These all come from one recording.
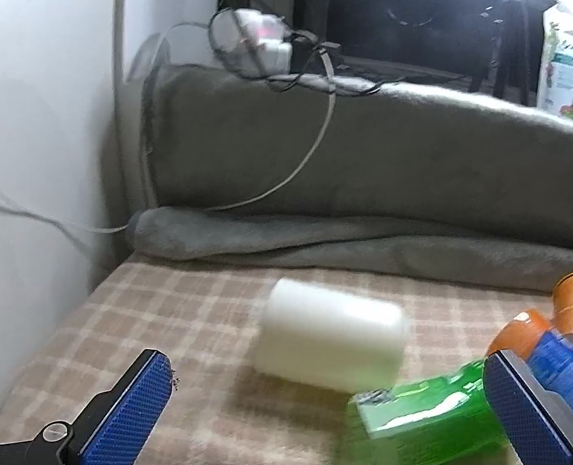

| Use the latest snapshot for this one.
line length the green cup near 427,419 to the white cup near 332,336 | 8.3 cm. |
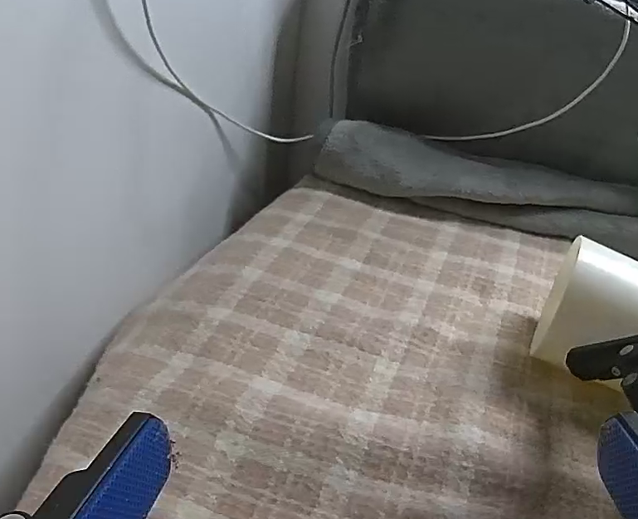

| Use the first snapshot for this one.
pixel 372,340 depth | 23.1 cm. |
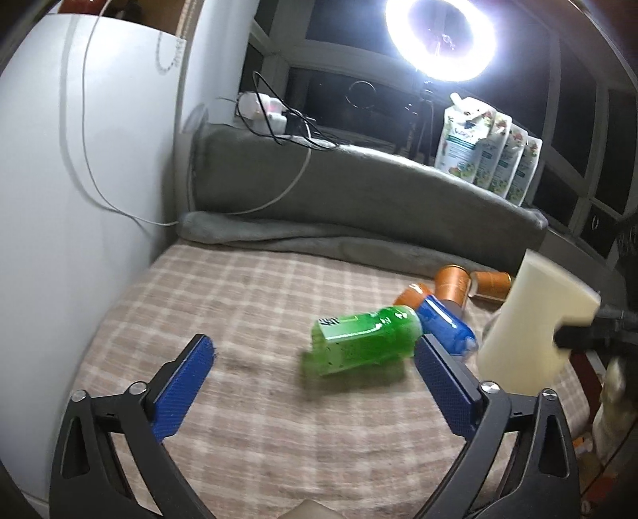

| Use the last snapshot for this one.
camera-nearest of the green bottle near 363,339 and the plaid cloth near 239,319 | The green bottle. |
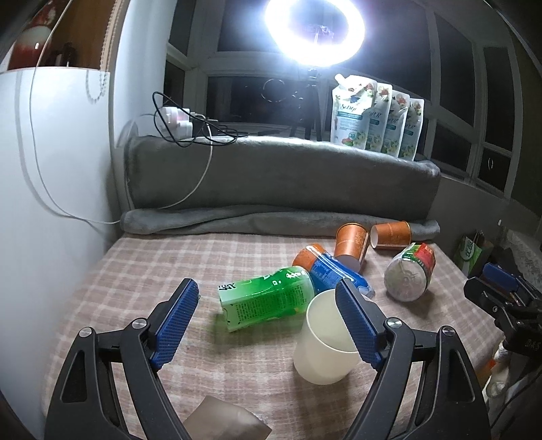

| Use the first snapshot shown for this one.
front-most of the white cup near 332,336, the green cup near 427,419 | The green cup. |
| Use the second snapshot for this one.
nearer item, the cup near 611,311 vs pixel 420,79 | The cup near 611,311. |
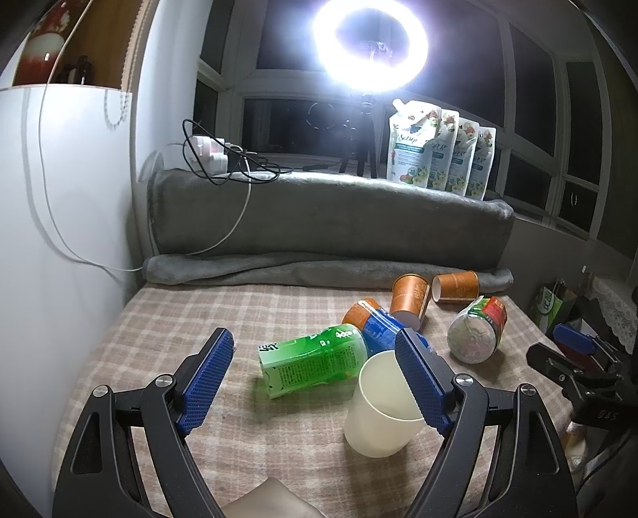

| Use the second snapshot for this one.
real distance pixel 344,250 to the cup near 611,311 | 17.8 cm. |
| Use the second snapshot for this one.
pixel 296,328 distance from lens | 28.0 cm. |
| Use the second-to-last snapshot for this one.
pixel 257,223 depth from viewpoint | 44.9 cm. |
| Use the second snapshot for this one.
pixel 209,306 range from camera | 28.9 cm. |
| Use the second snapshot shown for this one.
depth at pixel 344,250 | 34.3 cm. |
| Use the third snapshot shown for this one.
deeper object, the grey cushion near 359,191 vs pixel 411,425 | The grey cushion near 359,191. |
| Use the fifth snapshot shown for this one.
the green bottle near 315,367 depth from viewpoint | 24.2 cm. |
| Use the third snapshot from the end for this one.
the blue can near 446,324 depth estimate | 26.2 cm. |
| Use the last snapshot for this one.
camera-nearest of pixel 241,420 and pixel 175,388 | Pixel 175,388. |
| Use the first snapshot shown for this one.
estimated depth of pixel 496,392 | 8.9 cm. |
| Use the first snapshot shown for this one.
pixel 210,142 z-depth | 40.7 cm. |
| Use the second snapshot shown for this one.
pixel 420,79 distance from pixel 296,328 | 24.6 cm. |
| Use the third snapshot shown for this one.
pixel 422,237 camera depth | 46.1 cm. |
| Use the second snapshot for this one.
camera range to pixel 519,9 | 34.2 cm. |
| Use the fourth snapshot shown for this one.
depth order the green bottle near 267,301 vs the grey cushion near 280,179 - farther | The grey cushion. |
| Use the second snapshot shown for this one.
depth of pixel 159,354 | 25.8 cm. |
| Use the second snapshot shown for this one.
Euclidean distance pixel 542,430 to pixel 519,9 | 30.8 cm. |
